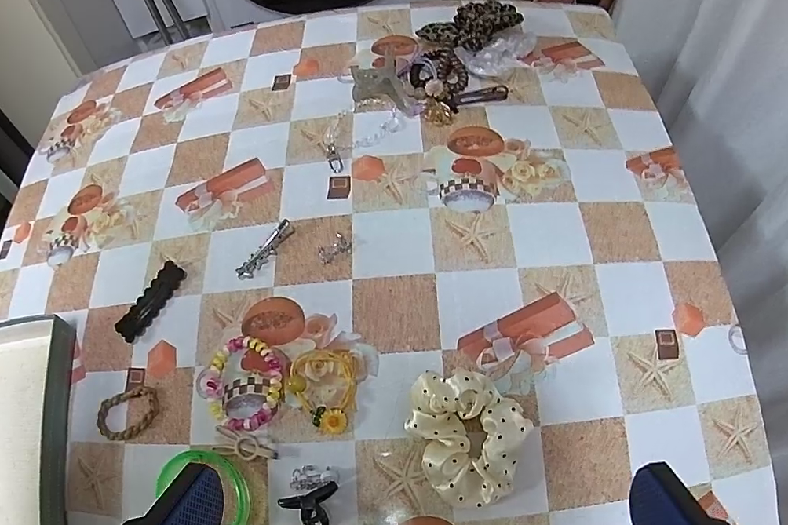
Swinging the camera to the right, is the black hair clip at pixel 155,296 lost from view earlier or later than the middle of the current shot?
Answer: Earlier
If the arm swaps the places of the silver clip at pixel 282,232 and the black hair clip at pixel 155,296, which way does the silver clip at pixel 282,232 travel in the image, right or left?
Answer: Left
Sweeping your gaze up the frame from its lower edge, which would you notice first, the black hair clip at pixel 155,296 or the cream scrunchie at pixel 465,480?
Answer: The cream scrunchie
